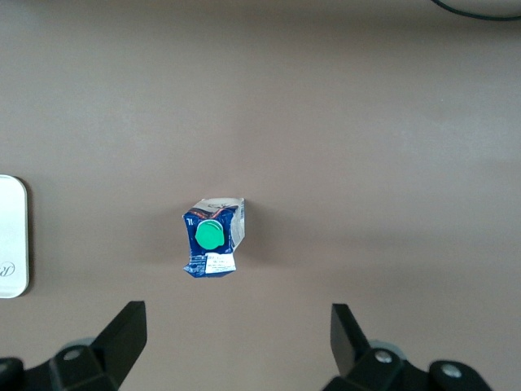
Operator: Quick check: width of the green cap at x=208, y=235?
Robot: Approx. 3.2 cm.
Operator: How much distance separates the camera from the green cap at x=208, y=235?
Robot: Approx. 36.2 cm.
